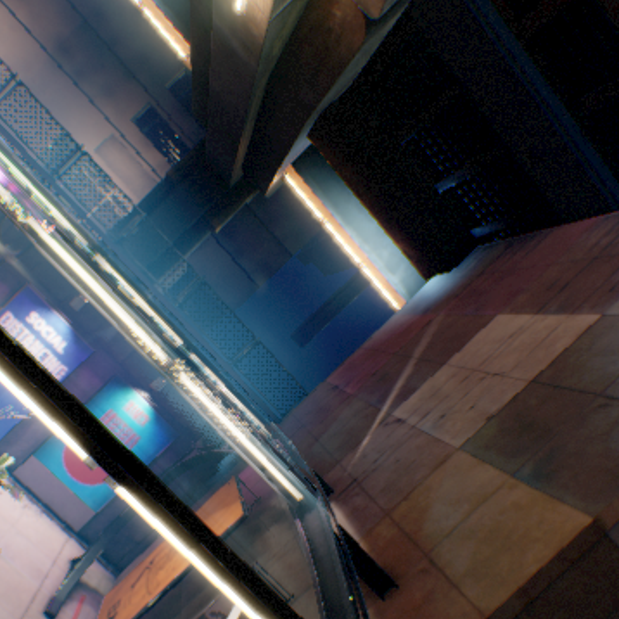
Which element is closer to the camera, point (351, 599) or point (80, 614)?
point (351, 599)

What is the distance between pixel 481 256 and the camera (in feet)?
53.7

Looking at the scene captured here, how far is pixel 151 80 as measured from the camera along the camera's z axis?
36.6 metres

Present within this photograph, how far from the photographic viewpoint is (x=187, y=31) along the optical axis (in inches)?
839

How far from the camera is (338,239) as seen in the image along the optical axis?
23344 millimetres

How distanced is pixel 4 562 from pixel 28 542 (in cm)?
154

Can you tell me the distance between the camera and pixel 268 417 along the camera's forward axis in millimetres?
16954

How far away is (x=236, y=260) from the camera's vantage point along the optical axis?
3742 centimetres

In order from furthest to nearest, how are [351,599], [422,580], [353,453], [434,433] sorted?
[353,453] > [434,433] > [422,580] > [351,599]

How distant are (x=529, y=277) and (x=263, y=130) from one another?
10.00 meters

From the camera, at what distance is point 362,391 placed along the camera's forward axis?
14.0 m

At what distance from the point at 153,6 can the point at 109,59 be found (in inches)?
665

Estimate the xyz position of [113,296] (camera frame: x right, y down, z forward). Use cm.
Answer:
(-222, -11, 614)

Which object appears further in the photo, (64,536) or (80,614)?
(64,536)

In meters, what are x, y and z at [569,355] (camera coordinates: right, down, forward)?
(3.84, 0.77, 8.65)

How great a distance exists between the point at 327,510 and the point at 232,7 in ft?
35.3

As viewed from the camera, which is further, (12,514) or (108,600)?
(12,514)

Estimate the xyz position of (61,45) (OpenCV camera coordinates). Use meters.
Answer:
(-15.32, -15.67, 35.52)

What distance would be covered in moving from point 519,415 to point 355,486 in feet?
10.6

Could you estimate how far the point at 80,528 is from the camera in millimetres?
15562

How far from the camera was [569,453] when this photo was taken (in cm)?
671

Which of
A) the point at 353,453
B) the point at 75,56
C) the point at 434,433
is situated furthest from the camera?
the point at 75,56

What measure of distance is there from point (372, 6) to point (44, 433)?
13546 millimetres
